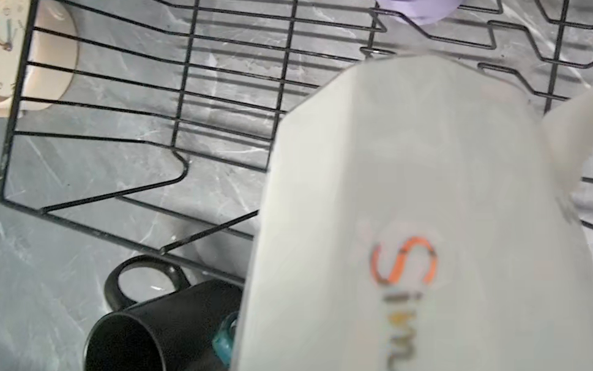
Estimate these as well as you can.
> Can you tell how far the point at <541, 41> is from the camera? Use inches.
approx. 10.6 in
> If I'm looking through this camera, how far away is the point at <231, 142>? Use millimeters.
approx. 434 mm
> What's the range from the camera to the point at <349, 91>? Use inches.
approx. 3.4 in
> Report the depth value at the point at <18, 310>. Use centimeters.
approx. 60.0 cm
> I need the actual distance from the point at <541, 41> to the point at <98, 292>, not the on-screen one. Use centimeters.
approx. 50.4 cm
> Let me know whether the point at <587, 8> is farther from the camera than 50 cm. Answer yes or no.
no
